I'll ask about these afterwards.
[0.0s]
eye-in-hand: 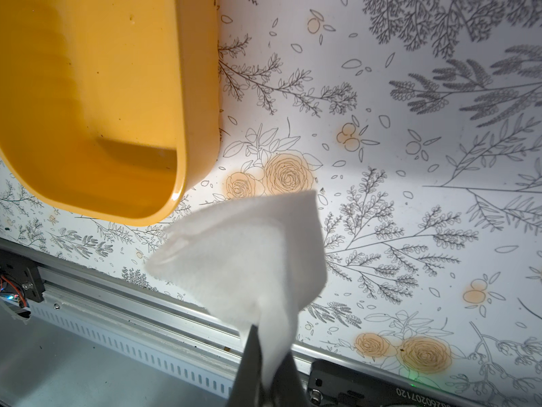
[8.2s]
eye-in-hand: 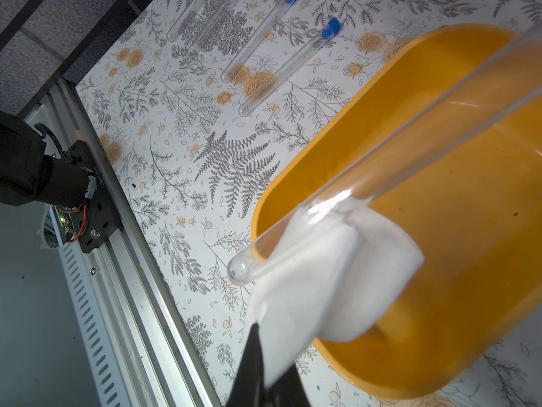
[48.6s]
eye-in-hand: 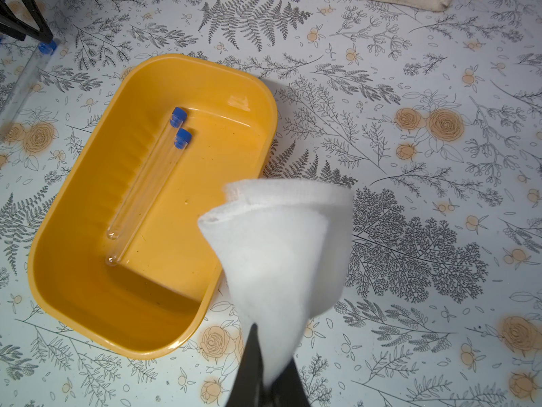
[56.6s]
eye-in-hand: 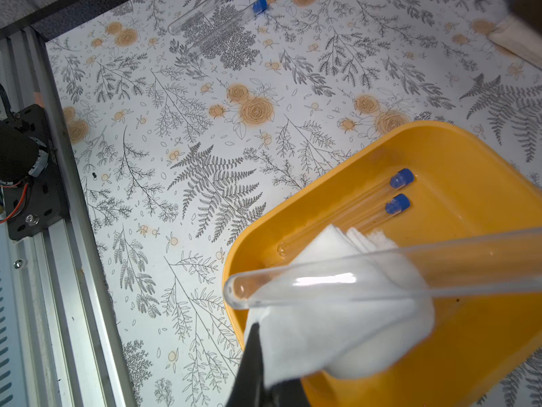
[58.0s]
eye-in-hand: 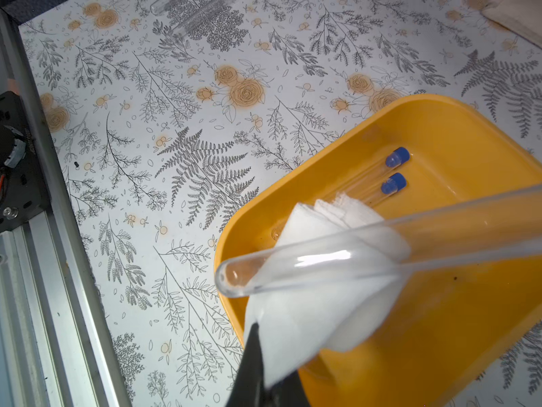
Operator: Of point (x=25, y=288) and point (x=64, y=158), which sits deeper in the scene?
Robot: point (x=64, y=158)
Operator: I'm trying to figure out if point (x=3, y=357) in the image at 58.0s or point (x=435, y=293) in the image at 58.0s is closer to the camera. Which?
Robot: point (x=435, y=293) in the image at 58.0s
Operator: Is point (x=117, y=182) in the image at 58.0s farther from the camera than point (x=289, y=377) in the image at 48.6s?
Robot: yes
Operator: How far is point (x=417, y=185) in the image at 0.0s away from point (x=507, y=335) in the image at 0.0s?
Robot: about 12.8 centimeters
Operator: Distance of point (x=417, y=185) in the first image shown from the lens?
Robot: about 15.6 centimeters
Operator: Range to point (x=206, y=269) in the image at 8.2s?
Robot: about 26.6 centimeters
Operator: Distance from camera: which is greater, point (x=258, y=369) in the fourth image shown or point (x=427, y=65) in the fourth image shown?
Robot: point (x=427, y=65) in the fourth image shown
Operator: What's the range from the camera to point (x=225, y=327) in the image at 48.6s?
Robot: about 22.4 centimeters
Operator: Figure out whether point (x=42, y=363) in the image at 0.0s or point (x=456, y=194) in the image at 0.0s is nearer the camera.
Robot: point (x=456, y=194) in the image at 0.0s
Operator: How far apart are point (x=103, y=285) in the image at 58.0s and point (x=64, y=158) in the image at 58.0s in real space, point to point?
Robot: about 21.9 centimeters
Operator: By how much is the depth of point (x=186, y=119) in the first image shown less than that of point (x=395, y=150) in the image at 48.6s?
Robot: 14.9 centimeters
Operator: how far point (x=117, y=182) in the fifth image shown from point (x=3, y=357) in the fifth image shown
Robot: about 22.7 centimeters
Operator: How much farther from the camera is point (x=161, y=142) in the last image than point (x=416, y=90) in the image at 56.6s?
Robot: 6.9 centimeters
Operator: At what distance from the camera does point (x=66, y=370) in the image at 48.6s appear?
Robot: about 22.1 centimeters
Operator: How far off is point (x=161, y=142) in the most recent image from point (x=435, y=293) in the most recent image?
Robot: about 38.2 centimeters
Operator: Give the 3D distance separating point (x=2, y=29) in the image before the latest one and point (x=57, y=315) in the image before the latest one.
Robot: about 48.4 centimeters
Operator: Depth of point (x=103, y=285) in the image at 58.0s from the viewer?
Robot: about 27.3 centimeters
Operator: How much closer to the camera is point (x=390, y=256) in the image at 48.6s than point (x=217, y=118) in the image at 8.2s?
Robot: 8.4 centimeters
